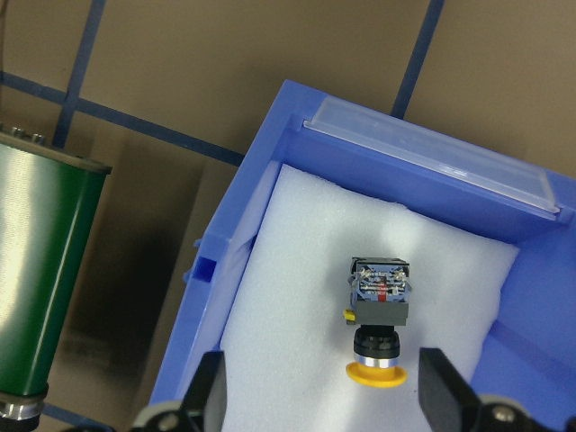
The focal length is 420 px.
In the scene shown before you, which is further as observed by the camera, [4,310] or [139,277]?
[139,277]

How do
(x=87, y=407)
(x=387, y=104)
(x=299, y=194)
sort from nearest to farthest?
(x=299, y=194) < (x=387, y=104) < (x=87, y=407)

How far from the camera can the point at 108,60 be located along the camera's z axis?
0.314m

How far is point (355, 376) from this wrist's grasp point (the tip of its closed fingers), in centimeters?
11.6

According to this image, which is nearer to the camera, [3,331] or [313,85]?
[3,331]

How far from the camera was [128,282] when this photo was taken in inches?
12.78

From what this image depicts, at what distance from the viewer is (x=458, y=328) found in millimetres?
289

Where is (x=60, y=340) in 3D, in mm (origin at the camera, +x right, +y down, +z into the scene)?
(-181, 99, 330)

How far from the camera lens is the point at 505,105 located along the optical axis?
30.8 centimetres

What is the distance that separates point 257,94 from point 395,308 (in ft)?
0.593

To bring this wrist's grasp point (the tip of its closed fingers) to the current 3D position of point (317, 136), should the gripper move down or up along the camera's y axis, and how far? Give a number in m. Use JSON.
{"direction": "up", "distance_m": 0.105}

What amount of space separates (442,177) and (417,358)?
0.425 feet

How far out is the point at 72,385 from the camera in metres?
0.334

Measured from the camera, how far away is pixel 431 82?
0.308 meters

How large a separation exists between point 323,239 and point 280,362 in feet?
0.301

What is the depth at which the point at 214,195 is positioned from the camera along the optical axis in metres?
0.318

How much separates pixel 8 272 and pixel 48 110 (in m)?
0.132

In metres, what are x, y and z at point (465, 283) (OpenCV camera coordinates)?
(0.121, 0.046, 0.287)

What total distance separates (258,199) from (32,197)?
0.138 meters

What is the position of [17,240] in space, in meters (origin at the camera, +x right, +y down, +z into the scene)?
(-0.165, 0.015, 0.252)

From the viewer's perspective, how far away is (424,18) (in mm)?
305

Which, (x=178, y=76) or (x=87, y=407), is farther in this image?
(x=87, y=407)

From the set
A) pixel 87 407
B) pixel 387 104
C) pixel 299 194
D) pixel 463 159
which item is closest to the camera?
pixel 463 159

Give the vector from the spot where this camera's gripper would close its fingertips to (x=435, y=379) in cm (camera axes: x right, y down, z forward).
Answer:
(3.5, -0.6, -2.7)

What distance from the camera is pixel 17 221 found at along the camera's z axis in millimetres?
251

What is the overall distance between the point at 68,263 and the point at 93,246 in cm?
6.7

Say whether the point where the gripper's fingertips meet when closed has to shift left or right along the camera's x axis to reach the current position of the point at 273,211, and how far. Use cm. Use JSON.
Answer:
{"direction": "left", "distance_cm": 2.3}
